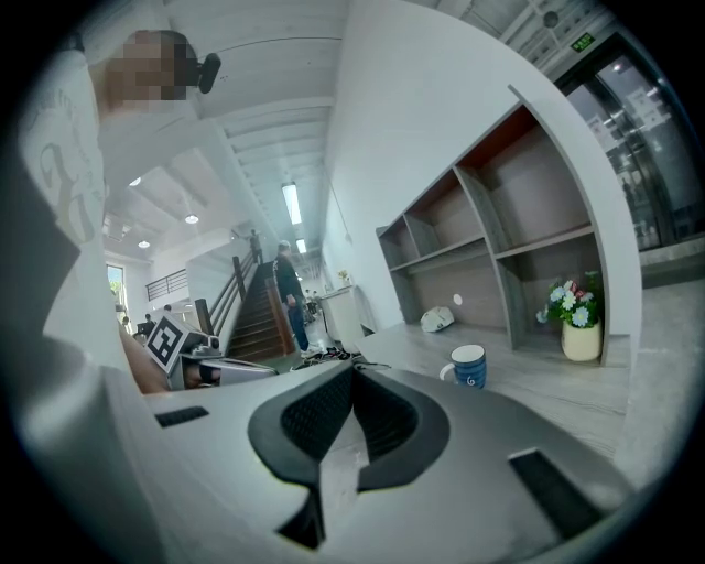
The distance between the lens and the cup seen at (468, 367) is 28.4 cm.
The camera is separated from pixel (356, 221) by 161.7 cm.
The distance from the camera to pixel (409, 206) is 63.5 cm.
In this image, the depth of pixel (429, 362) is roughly 49.0 cm.
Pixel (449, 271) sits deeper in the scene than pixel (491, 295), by 17.7 cm.
